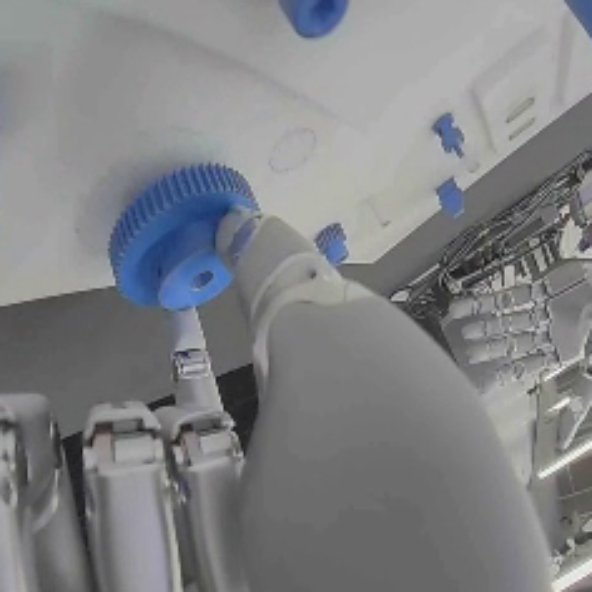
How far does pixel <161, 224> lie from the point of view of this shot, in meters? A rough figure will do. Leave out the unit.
0.11

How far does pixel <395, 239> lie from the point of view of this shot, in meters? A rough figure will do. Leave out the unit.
0.35

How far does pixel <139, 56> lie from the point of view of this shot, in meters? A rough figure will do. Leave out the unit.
0.08

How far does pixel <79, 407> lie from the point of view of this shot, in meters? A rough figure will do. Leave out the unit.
0.27

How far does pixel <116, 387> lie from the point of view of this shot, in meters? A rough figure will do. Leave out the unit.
0.28

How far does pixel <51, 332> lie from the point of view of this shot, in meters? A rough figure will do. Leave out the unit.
0.16

